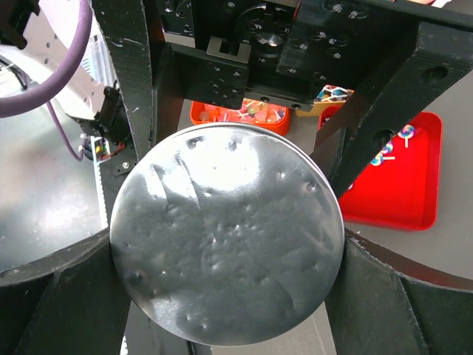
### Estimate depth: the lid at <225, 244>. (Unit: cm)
10.2 cm

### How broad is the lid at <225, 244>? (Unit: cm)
8.2 cm

